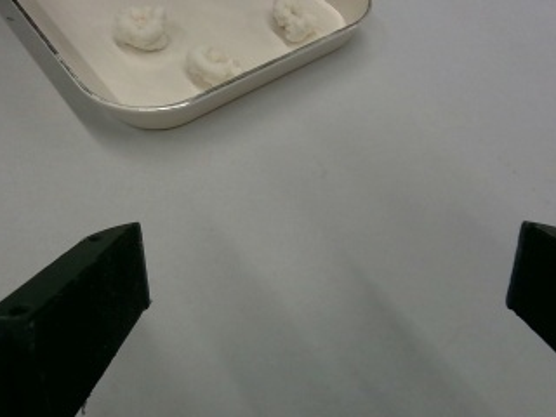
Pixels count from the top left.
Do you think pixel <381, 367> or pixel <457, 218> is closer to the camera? Pixel <381, 367>.
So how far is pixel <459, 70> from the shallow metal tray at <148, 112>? About 16.4 cm.
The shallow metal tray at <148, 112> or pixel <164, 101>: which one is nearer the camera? The shallow metal tray at <148, 112>.
